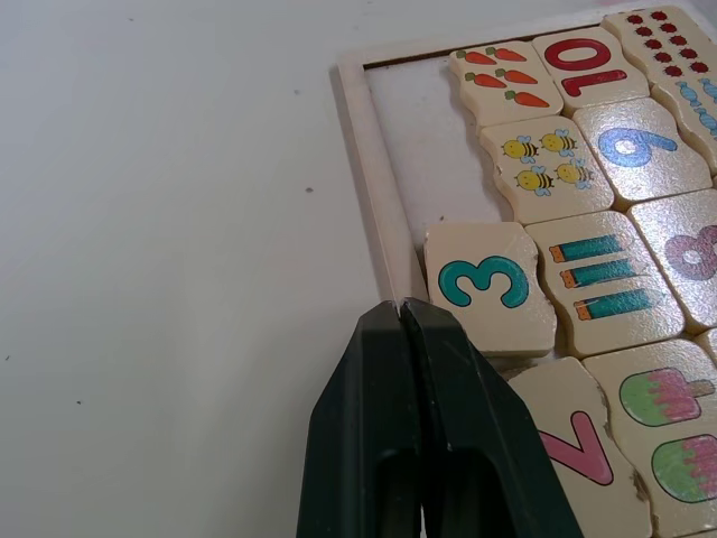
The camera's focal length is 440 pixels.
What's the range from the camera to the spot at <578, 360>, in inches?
around 4 inches
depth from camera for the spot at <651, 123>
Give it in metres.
around 0.13 metres
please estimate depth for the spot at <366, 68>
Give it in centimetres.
around 15 centimetres
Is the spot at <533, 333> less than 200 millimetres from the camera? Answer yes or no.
yes
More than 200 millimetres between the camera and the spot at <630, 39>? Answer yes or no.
no
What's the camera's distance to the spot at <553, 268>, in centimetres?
around 11 centimetres
